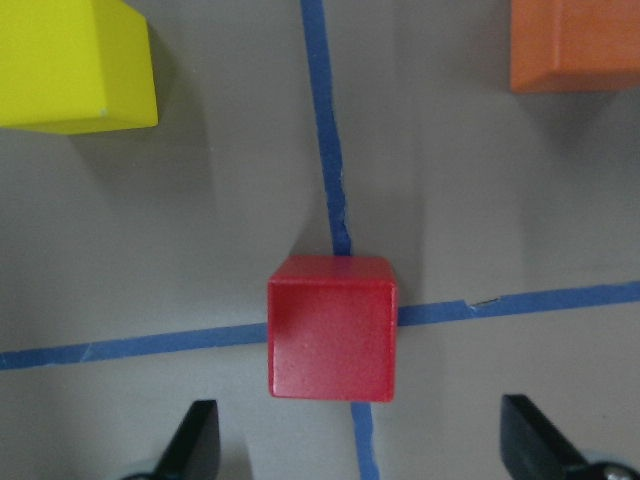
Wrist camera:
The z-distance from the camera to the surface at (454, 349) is 21.6 cm.
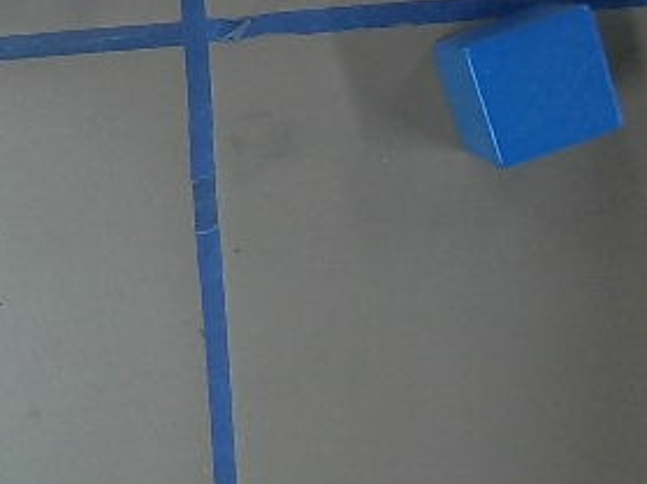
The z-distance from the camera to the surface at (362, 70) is 45.7 cm.
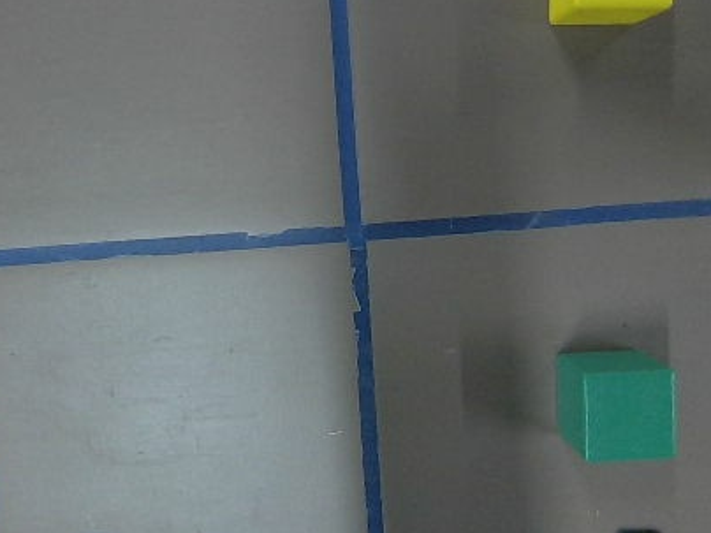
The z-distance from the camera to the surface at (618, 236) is 48.7 cm.
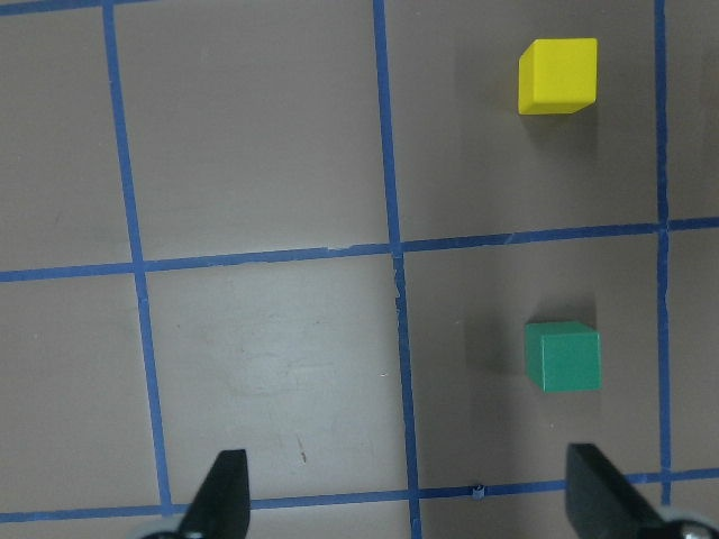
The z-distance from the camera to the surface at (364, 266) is 48.2 cm.
